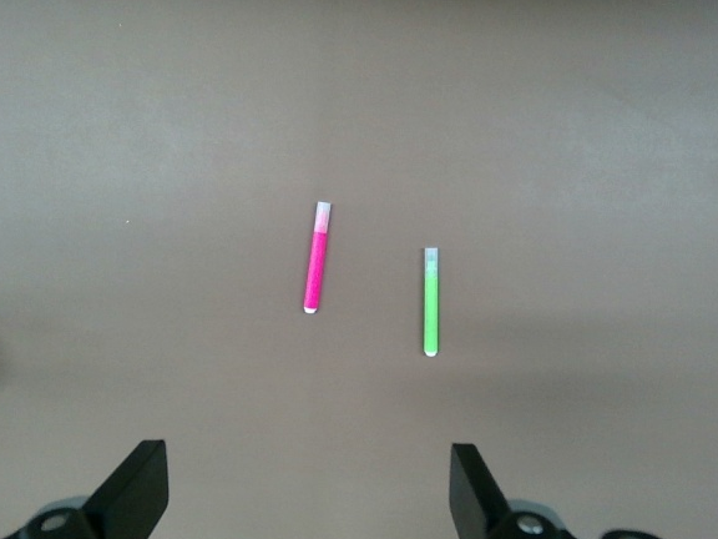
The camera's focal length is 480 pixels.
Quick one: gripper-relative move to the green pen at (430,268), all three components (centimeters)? Right: 11.6 cm, up: 2.5 cm, forward: 42.0 cm.
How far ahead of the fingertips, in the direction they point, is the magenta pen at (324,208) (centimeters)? About 42.0 cm.
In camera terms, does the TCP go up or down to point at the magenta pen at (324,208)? Up.
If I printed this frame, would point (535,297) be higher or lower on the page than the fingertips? Higher.
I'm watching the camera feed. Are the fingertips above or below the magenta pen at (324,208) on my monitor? Below.
